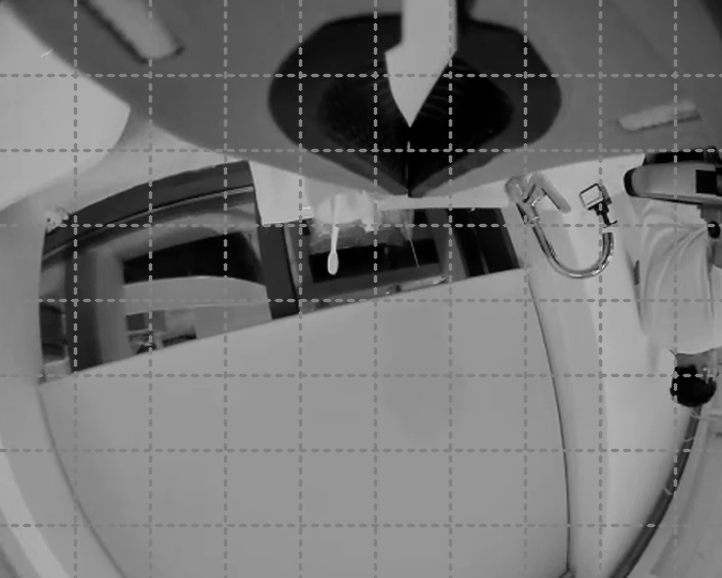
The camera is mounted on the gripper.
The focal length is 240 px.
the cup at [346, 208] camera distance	0.330 m
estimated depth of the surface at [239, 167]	0.713 m
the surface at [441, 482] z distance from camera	0.493 m
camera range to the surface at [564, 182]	0.482 m
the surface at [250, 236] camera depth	1.163 m
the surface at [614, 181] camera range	0.460 m
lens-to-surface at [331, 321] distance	0.547 m
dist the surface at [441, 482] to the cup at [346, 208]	0.693 m
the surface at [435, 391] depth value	0.550 m
